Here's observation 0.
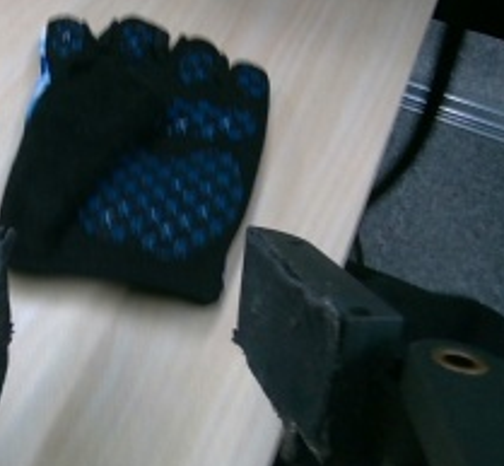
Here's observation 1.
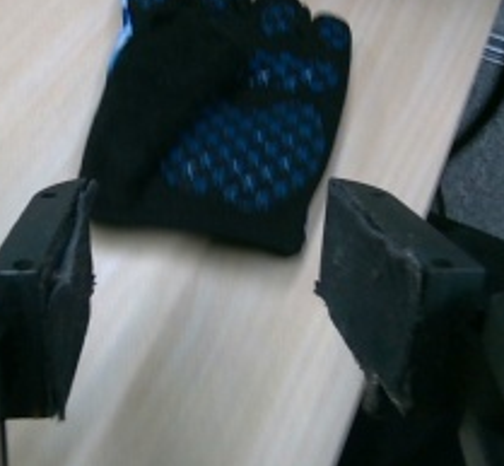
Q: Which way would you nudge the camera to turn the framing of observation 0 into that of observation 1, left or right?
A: left
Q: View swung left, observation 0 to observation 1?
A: yes
